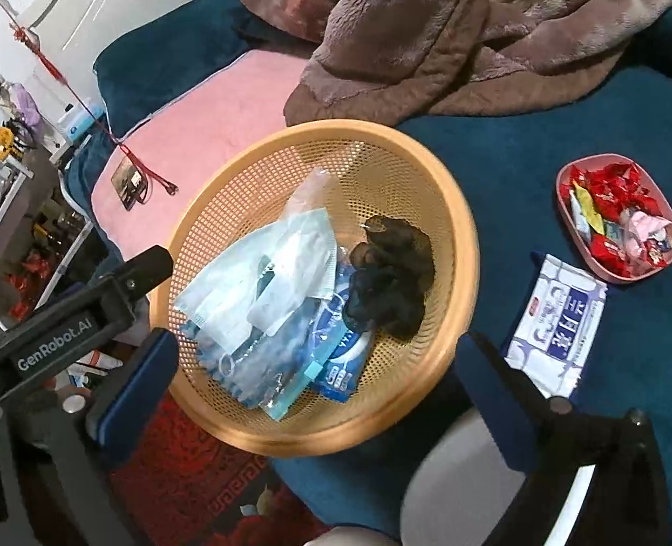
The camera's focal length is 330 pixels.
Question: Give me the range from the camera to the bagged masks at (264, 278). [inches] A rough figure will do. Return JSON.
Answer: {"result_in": 10}

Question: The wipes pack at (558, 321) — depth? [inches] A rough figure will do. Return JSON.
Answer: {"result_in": 9}

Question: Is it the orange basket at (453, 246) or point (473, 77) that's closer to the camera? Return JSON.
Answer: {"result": "orange basket at (453, 246)"}

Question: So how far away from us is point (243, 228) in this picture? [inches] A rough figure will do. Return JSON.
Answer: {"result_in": 14}

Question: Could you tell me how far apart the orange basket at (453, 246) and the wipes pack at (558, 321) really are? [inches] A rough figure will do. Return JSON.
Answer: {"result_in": 5}

